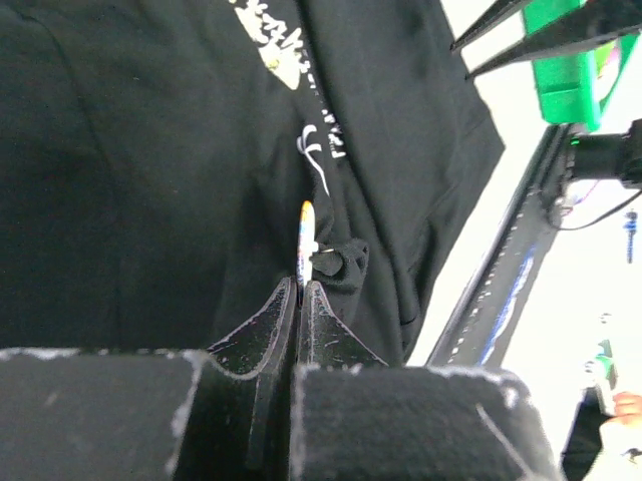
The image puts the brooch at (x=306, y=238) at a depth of 0.151 metres.
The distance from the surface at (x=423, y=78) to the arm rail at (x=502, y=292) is 0.282 metres.
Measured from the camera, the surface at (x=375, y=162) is 0.271 metres away.
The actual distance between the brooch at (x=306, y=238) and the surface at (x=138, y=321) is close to 0.090 metres.
